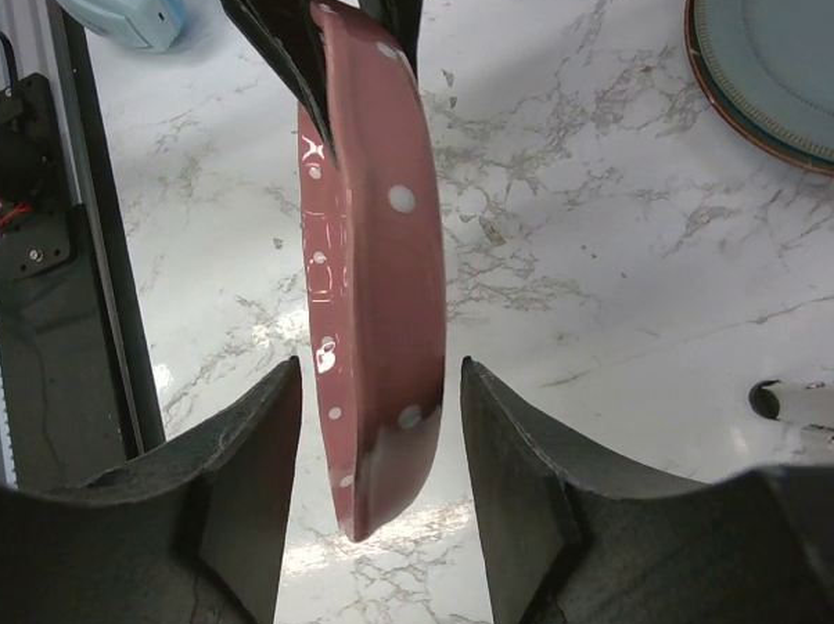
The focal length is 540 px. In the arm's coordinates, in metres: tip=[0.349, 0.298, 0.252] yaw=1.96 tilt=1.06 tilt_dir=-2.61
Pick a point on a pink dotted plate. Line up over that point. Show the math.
Pink dotted plate: pixel (370, 209)
Going straight down, the gripper lands at: (381, 376)
Gap right in the picture: about 0.007 m (measured in the arm's xy plane; from this camera angle, the point appears left of the landing spot)
Gap up in the picture: about 0.035 m
Picture right, in the arm's axes = (cos(yaw), sin(yaw)) = (cos(1.96), sin(1.96)) = (-0.379, 0.925)
Picture up, in the arm's axes = (-sin(yaw), cos(yaw)) = (-0.925, -0.379)
Move = gap right * picture right + gap up * picture up = 0.007 * (-0.379, 0.925) + 0.035 * (-0.925, -0.379) = (-0.035, -0.007) m
Goal = tip + move = (0.349, 0.298) + (-0.035, -0.007) = (0.314, 0.291) m
Distance to move = sqrt((-0.035)^2 + (-0.007)^2) = 0.036 m
Lined up before moving (within 0.02 m)? 0.036 >= 0.02, so no
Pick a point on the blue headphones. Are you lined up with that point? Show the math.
Blue headphones: pixel (130, 6)
Going straight down, the gripper lands at: (381, 376)
Gap right in the picture: about -0.247 m
Gap up in the picture: about 0.297 m
Picture right, in the arm's axes = (cos(yaw), sin(yaw)) = (cos(1.96), sin(1.96)) = (-0.379, 0.925)
Picture up, in the arm's axes = (-sin(yaw), cos(yaw)) = (-0.925, -0.379)
Move = gap right * picture right + gap up * picture up = -0.247 * (-0.379, 0.925) + 0.297 * (-0.925, -0.379) = (-0.181, -0.341) m
Goal = tip + move = (0.349, 0.298) + (-0.181, -0.341) = (0.168, -0.043) m
Distance to move = sqrt((-0.181)^2 + (-0.341)^2) = 0.386 m
Lined up (within 0.02 m)? 0.386 >= 0.02, so no
